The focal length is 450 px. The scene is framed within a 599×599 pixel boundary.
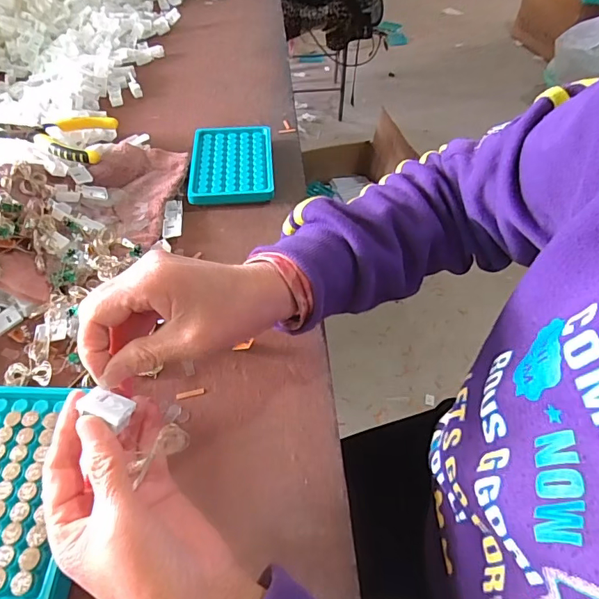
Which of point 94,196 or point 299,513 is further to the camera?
point 94,196

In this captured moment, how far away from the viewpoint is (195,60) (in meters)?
0.73

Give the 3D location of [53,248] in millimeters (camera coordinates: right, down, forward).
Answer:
(-238, -50, 403)

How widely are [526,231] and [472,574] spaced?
21.1 centimetres

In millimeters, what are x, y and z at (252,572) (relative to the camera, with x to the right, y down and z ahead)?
(-31, 163, 285)

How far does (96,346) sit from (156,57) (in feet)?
2.28

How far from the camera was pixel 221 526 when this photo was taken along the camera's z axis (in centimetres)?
29.7

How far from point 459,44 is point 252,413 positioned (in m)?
2.61

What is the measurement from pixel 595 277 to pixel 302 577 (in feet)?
0.77

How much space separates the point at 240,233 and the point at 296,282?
21.1cm

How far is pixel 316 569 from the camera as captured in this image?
292 mm

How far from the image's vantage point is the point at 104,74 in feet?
2.16

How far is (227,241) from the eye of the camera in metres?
0.47

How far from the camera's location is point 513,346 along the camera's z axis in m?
0.30

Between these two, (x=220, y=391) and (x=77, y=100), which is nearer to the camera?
(x=220, y=391)

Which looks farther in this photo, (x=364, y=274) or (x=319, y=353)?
(x=319, y=353)

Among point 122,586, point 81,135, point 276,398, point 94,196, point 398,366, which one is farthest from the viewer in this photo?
point 398,366

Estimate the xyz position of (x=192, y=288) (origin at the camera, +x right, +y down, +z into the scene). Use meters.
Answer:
(-0.060, -0.007, 0.241)

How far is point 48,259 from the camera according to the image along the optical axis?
16.14 inches

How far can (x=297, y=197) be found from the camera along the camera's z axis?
511mm

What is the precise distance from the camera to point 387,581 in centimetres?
52.2

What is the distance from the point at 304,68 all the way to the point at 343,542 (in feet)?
7.15

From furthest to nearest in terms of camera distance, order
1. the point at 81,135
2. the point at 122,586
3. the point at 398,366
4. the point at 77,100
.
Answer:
the point at 398,366, the point at 77,100, the point at 81,135, the point at 122,586
